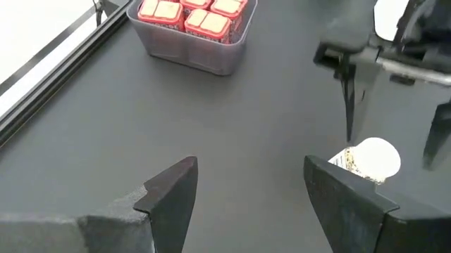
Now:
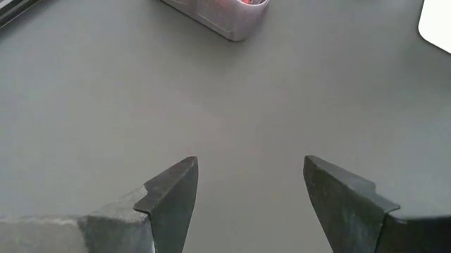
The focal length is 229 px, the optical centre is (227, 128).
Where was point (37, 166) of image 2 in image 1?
[81, 206]
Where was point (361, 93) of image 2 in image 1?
[341, 94]
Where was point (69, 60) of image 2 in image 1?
[95, 117]
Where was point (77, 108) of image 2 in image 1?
[107, 153]
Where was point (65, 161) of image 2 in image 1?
[103, 198]
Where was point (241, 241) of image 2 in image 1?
[266, 241]
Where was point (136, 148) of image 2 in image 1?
hidden
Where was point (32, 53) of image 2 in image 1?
[66, 118]
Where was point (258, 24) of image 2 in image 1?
[240, 58]
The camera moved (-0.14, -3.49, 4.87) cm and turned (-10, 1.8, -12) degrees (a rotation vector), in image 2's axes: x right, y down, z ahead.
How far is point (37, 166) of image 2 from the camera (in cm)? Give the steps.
Same point in image 1: (81, 206)
Lens distortion: small
With the camera's turn undone = (81, 206) rotated by (10, -1.8, 12) degrees = (67, 133)
Shift in y = 133 - 166 = -33 px
Pixels from centre = 133 - 128 = 5 px
Depth = (focal length * move down - pixels from centre * move ahead) / shift = (229 * (-3.49) - 5 * 4.87) / (-33) = (-799.21 - 24.35) / (-33) = -823.56 / (-33) = 25.0 cm
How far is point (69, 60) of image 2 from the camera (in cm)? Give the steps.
Same point in image 1: (95, 117)
Lens distortion: small
With the camera's turn undone = (95, 117) rotated by (10, -1.8, 12) degrees = (90, 46)
Shift in x = 90 - 69 = 21 px
Pixels from centre = 90 - 227 = -137 px
Depth = (focal length * move right - pixels from centre * move ahead) / shift = (229 * (-0.14) - (-137) * 4.87) / 21 = (-32.06 - (-667.19)) / 21 = 635.13 / 21 = 30.2 cm
